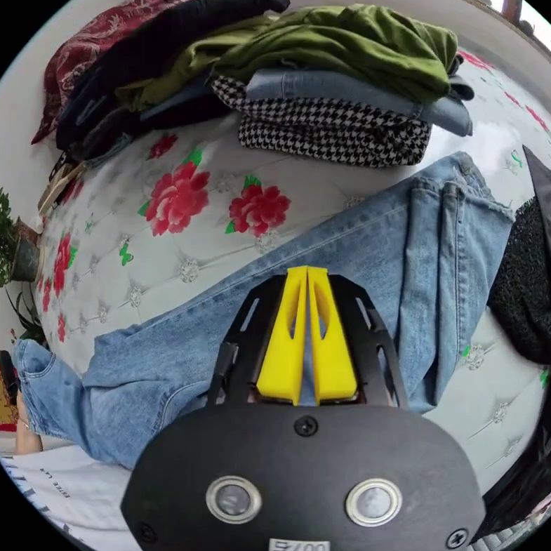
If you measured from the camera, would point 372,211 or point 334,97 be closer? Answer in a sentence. Of point 372,211 and point 334,97, the lower depth value goes to point 334,97.
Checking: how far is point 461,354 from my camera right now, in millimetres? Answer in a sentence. From where the picture was taken, point 461,354 is about 138 mm away.
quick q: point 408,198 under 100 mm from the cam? no
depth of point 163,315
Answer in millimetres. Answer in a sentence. Point 163,315 sits 250 mm from the camera.
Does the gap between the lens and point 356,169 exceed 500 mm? no
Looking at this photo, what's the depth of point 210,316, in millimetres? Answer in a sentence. The range from the camera to point 210,316 is 226 mm.
